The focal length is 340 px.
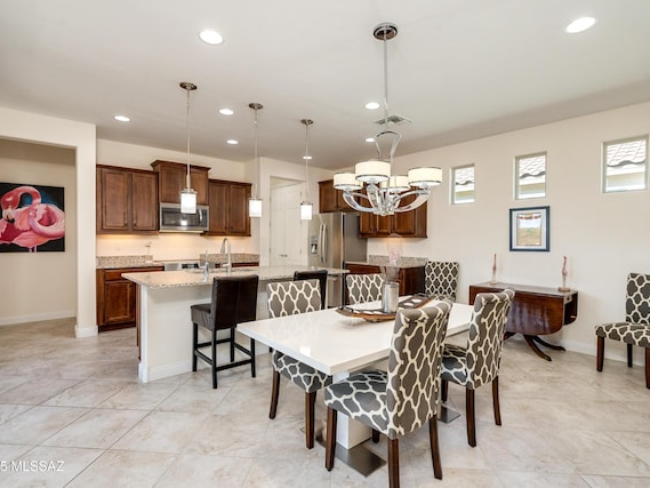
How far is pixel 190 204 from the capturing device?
3.35 meters

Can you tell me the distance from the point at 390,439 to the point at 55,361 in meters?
3.66

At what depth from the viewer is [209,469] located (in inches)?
77.9

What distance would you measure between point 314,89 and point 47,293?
5073 mm

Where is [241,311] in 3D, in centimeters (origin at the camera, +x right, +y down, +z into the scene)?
(-77, 62, 317)

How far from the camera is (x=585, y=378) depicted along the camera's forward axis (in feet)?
10.7

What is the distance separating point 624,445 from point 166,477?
9.34ft

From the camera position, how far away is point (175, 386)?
10.0 feet

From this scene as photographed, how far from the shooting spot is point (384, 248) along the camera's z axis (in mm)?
6261

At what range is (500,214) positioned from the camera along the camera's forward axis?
464 cm

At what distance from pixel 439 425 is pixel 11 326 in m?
5.78

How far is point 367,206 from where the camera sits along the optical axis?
6217 mm

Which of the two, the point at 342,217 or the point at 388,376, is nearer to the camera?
the point at 388,376

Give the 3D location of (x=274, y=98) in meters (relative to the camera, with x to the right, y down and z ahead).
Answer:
(-0.51, -1.49, 3.54)

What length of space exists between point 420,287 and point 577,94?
3.26 m

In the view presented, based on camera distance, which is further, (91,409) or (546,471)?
(91,409)

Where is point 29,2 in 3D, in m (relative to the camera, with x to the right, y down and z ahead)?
(-1.83, -1.49, 2.15)

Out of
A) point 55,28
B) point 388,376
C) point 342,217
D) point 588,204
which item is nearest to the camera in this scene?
point 388,376

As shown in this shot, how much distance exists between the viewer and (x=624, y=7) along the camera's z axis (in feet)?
6.82

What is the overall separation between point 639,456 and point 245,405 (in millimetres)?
2661

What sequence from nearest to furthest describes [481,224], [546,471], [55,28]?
[546,471] < [55,28] < [481,224]

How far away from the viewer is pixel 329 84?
3166mm

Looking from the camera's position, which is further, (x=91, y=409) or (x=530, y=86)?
(x=530, y=86)
